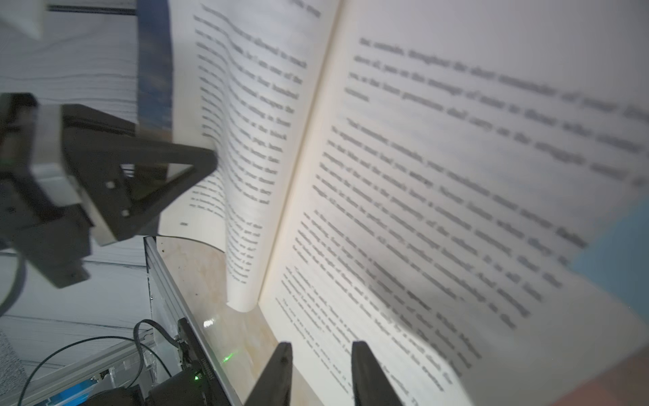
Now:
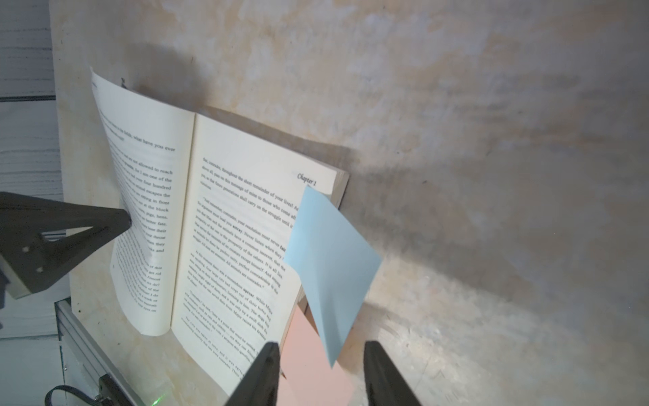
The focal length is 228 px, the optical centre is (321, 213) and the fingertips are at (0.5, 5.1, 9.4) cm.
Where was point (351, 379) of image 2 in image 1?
out of view
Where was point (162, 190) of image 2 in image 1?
[284, 99]
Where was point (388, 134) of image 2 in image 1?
out of view
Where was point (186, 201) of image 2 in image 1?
[308, 126]
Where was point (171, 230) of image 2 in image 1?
[283, 172]
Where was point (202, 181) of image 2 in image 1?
[351, 87]
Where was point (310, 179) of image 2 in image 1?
out of view
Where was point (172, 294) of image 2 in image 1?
[266, 263]
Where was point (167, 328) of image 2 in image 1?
[255, 302]
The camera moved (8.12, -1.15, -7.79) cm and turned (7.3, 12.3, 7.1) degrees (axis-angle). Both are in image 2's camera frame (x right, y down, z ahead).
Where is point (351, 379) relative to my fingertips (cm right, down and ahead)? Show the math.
Same point in image 1: out of view, so can't triangulate
Depth by eye: about 15.4 cm
Right of the camera: about 2.1 cm
Down from the camera: about 10.4 cm
From the fingertips = (right, down, depth) - fingertips = (2.1, 10.4, 15.4) - (0.5, 5.1, 9.4) = (1.6, 5.3, 6.0) cm
Between the fingers? no
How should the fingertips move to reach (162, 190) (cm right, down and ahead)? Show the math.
Same point in image 1: (284, 99)
Lens distortion: small
With the camera's turn undone = (284, 99) rotated by (-7.3, -12.3, -7.1) degrees = (222, 136)
Disparity in x = 222 - 162 = 60 px
Pixels from centre = 222 - 321 = -99 px
Depth = (focal length * move right - pixels from centre * move ahead) / disparity = (228 * 8.12 - (-99) * (-7.79)) / 60 = (1851.36 - 771.21) / 60 = 1080.15 / 60 = 18.0 cm
Right of the camera = (x - centre x) * depth / focal length = (162 - 321) * 18.0 / 228 = -12.6 cm
Down from the camera = (y - centre y) * depth / focal length = (190 - 213) * 18.0 / 228 = -1.8 cm
From the fingertips = (right, down, depth) - fingertips = (-12.6, -1.8, 18.0) - (0.5, 5.1, 9.4) = (-13.1, -6.9, 8.6) cm
Between the fingers? no
